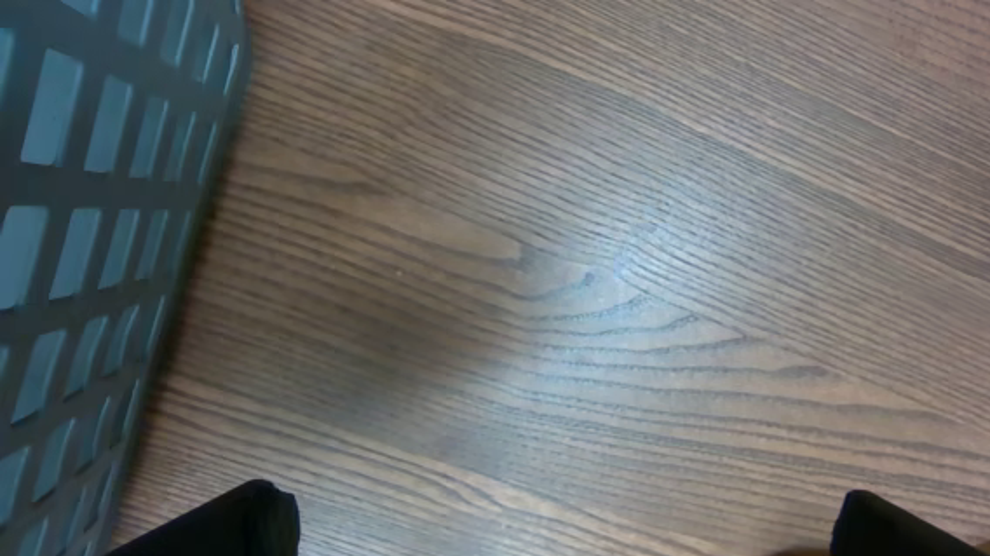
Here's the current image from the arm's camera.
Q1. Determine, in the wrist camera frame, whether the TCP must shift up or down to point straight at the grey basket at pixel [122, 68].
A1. Up.

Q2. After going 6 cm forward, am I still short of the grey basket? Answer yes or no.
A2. Yes.

